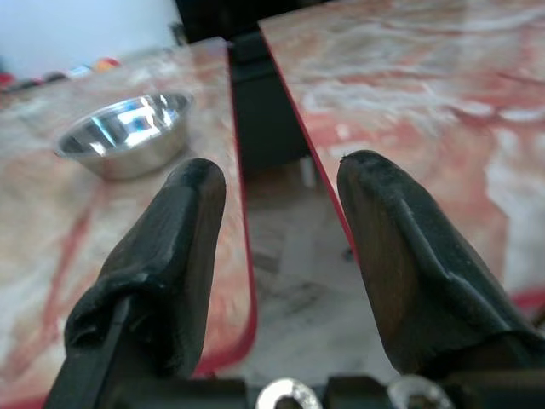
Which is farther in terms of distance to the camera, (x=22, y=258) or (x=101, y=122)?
(x=101, y=122)

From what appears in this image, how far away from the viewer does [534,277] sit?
13.5cm

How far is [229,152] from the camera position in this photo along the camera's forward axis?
1.005ft

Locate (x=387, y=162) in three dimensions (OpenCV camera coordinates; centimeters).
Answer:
(2.8, -0.9, 8.4)

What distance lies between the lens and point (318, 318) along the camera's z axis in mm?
955

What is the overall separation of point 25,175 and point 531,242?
430mm

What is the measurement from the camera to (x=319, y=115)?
305 mm

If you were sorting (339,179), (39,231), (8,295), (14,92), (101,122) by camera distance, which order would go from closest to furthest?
(339,179) → (8,295) → (39,231) → (101,122) → (14,92)

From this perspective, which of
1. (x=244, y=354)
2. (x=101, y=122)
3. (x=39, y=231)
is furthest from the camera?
(x=101, y=122)

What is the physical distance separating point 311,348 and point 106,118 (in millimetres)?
753

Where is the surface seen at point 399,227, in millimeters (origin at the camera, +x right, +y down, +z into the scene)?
(24, 5, 64)

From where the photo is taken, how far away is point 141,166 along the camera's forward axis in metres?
0.306

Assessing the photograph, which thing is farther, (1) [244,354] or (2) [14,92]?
(2) [14,92]

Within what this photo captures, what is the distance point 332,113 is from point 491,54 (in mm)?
188

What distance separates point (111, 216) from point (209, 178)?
0.204 m

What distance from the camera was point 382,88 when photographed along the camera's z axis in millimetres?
329

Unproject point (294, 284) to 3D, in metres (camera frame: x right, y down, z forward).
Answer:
(0.070, 0.266, 1.085)

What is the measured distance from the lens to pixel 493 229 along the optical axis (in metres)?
0.161

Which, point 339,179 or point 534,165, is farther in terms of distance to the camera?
point 534,165

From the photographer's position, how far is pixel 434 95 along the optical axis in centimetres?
29.1

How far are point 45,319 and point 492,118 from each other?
30.9 cm

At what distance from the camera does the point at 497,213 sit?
168 mm

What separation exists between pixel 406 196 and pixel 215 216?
0.044 metres
